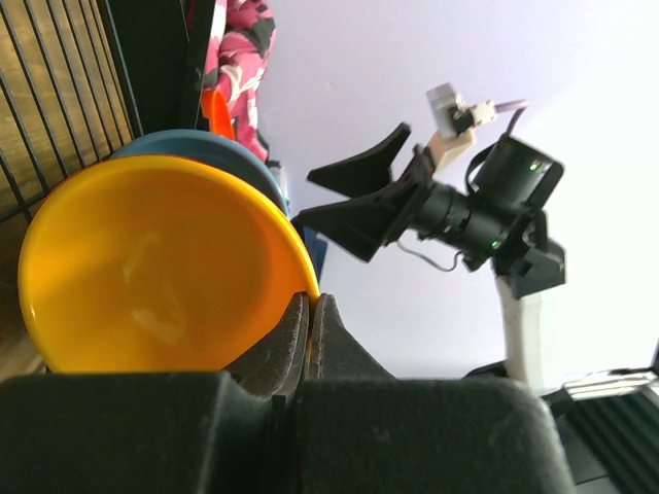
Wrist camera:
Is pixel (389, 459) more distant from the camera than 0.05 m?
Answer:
No
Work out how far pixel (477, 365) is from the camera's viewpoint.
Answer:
95.9 cm
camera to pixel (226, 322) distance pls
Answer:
18.1 cm
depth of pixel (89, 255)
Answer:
15.0 cm
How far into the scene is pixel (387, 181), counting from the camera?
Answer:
45.6 cm
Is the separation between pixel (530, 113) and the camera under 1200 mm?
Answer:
Yes
